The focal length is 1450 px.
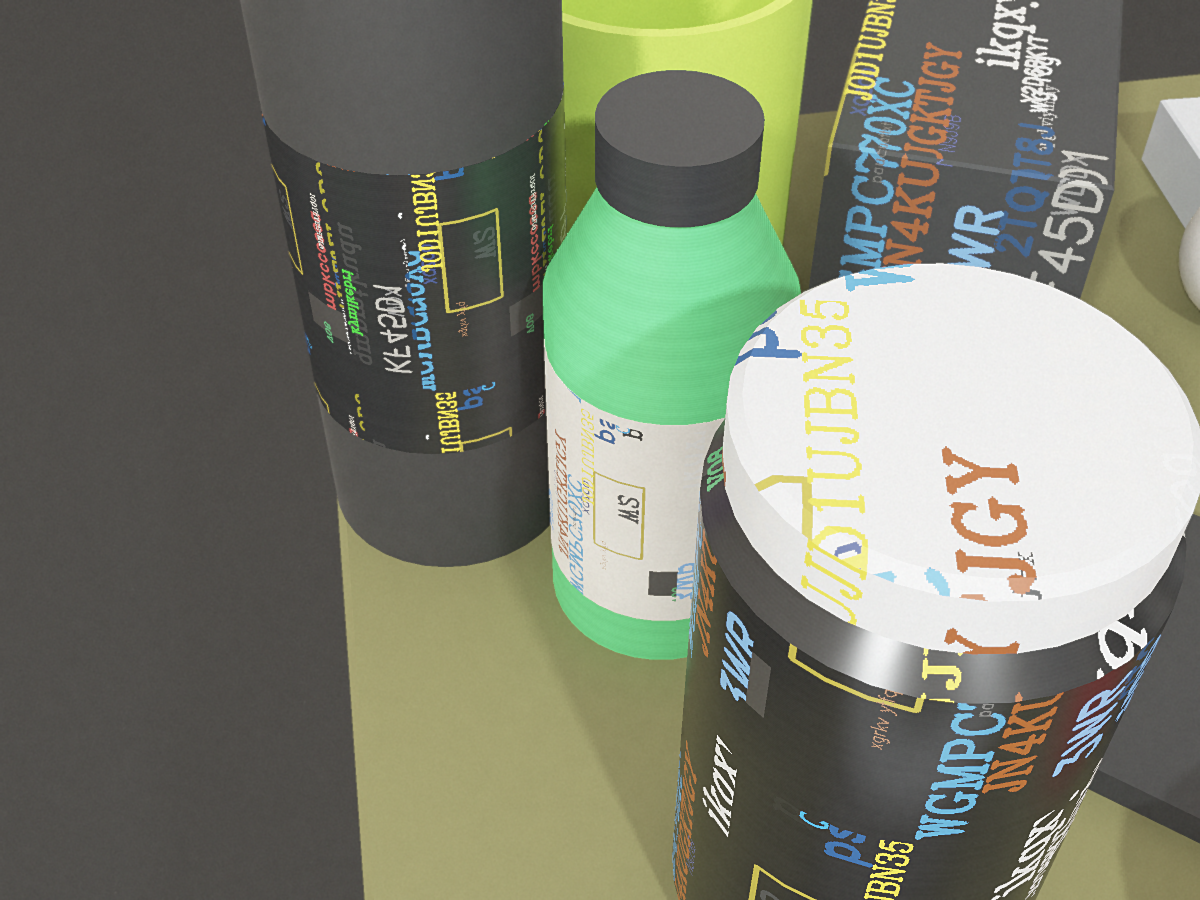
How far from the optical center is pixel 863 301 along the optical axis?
21.2 centimetres

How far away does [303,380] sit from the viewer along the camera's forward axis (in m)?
1.701

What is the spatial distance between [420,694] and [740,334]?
117 millimetres

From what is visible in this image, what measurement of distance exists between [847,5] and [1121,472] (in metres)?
2.235

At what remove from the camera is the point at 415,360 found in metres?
0.302

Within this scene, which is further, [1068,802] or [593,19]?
[593,19]

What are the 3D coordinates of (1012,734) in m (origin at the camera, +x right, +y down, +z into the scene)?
(0.055, 0.038, 0.194)

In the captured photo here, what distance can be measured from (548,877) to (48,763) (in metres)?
1.184

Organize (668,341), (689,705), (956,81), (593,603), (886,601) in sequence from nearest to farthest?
1. (886,601)
2. (689,705)
3. (668,341)
4. (593,603)
5. (956,81)

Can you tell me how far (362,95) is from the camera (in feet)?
0.841

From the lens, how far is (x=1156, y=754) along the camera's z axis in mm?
307

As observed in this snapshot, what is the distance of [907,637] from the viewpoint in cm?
18.5

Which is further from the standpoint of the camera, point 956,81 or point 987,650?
point 956,81

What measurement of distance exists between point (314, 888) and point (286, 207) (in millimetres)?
1080

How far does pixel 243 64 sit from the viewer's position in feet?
7.112

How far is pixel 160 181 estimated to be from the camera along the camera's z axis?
77.47 inches

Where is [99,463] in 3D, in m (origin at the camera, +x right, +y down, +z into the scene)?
(-0.554, 0.015, 1.610)
